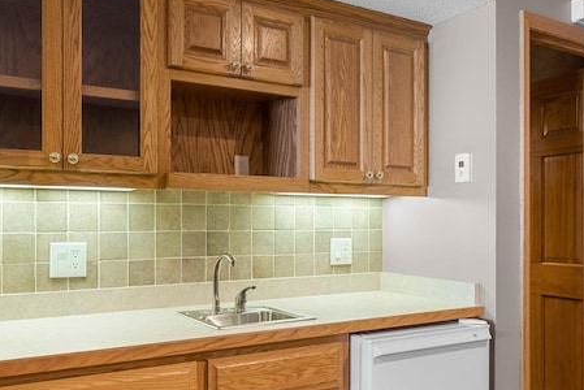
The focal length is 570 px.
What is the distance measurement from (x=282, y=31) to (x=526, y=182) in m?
1.16

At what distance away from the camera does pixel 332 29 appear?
230 cm

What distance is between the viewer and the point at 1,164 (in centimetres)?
168

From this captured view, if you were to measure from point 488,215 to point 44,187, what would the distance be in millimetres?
1668

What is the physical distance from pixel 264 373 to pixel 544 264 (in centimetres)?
208

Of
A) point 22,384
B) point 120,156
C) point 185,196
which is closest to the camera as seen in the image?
point 22,384

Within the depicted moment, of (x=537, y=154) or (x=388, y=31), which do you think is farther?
(x=537, y=154)

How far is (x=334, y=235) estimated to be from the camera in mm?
2655

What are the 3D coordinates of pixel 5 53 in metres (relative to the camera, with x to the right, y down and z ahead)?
(-0.84, -0.41, 1.70)

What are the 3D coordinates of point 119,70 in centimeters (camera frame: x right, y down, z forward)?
(-56, -40, 188)

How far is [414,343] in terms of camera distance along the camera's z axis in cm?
198

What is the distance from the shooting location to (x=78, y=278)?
6.72 ft

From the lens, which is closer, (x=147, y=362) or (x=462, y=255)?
(x=147, y=362)

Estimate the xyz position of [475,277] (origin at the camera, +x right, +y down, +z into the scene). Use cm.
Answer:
(75, 34, 234)

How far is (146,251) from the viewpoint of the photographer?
218 cm

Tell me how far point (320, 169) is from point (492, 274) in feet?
2.63

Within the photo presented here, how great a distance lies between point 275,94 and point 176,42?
0.43 metres

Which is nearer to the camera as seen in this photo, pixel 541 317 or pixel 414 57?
pixel 414 57

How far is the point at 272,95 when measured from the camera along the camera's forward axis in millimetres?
2247

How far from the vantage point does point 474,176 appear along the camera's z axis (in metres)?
2.36

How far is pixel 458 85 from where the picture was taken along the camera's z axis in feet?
8.05

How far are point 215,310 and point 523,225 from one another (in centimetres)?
129

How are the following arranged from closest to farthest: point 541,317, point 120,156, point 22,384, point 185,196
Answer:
point 22,384
point 120,156
point 185,196
point 541,317
